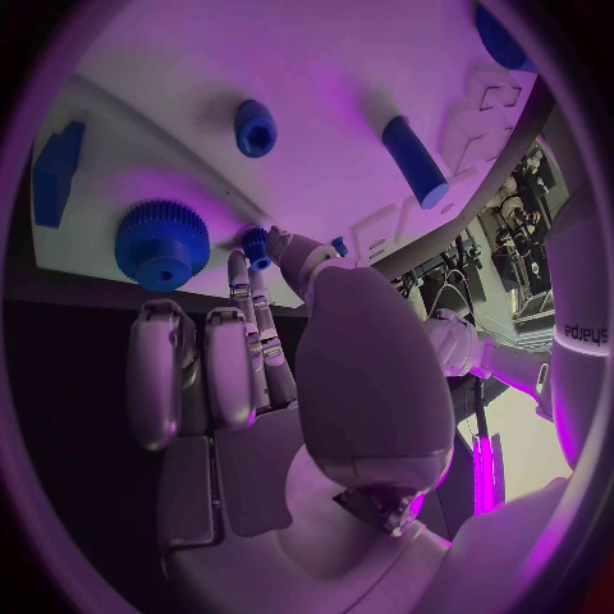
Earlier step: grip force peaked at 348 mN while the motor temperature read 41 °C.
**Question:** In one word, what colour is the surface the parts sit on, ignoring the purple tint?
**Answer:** White

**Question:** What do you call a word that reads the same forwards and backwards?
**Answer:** A word that reads the same both ways is called a palindrome.

**Question:** What's the 3D distance the small blue bushing at (255, 125) to the blue cylinder at (415, 159)? [cm]
**Answer:** 7.1

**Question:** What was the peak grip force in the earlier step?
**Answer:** The grip force peaked at 348 mN.

**Question:** What's the depth of the blue gear at (163, 244) in this frame? [cm]
**Answer:** 7.4

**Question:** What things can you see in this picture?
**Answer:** There is a robotic hand, a large blue gear, several other blue parts and a pale work surface.

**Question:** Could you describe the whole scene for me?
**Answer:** A robotic hand reaches toward a small blue part on a pale surface lit with a purple glow. Other blue parts, including a toothed gear and a cylinder, are spread around it. Another robot arm and some equipment can be seen off to the right.

